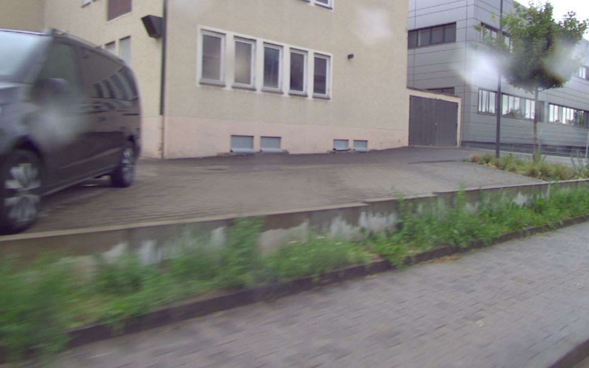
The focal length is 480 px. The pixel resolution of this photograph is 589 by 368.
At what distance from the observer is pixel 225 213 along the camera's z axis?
5130mm

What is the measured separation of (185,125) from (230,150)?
5.88 feet

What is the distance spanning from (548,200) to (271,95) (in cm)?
990

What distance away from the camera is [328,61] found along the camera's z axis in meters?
18.5

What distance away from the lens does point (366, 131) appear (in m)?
20.2

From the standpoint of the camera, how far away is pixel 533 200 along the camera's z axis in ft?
28.9

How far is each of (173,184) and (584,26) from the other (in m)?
12.1

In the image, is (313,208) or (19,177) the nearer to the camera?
(19,177)

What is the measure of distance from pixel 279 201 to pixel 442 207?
2354mm

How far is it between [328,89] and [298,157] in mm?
4069

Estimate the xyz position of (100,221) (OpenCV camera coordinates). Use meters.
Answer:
(-1.83, 0.33, 4.56)

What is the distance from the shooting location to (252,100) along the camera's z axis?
16.0 meters

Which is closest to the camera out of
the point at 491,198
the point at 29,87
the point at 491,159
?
the point at 29,87

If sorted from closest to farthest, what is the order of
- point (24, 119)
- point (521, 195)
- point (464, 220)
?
point (24, 119)
point (464, 220)
point (521, 195)

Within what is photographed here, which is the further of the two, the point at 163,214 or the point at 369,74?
the point at 369,74

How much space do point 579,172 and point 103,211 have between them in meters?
11.9

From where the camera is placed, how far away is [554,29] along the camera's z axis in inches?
528

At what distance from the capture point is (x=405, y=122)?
2209cm

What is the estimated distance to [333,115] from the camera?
736 inches

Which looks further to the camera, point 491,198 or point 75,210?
point 491,198

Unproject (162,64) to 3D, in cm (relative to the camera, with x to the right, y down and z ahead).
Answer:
(-391, -341, 1396)

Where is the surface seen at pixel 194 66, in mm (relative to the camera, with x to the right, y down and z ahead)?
(-3023, -3439, 14352)

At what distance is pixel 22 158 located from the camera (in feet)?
12.9
